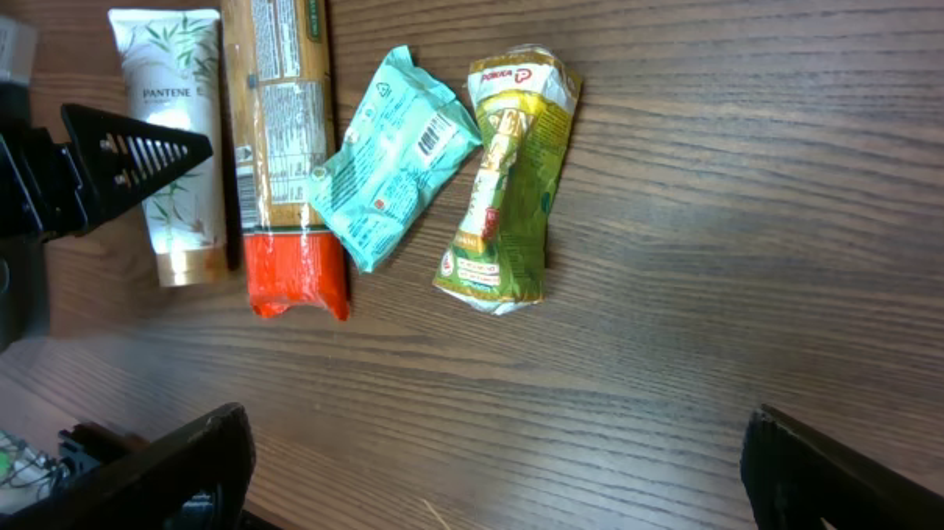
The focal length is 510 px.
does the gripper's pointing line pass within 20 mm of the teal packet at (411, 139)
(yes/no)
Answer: no
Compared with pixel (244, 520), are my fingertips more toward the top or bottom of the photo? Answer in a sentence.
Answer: The fingertips are nearer the top of the photo than pixel (244, 520).
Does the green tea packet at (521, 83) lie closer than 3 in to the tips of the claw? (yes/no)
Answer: no
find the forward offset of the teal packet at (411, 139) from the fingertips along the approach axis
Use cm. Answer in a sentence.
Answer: The axial distance from the jaws to the teal packet at (411, 139) is 23.3 cm.
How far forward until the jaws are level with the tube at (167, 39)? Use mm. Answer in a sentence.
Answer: For the fingertips to be even with the tube at (167, 39), the arm must advance 321 mm.
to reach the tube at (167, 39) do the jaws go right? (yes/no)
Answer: no
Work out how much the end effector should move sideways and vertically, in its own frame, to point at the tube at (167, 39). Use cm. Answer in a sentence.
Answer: The alignment correction needed for the tube at (167, 39) in the end effector's frame is 24.0 cm left and 5.7 cm up.
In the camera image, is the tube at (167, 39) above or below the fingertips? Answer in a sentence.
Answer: In the camera image, the tube at (167, 39) is above the fingertips.
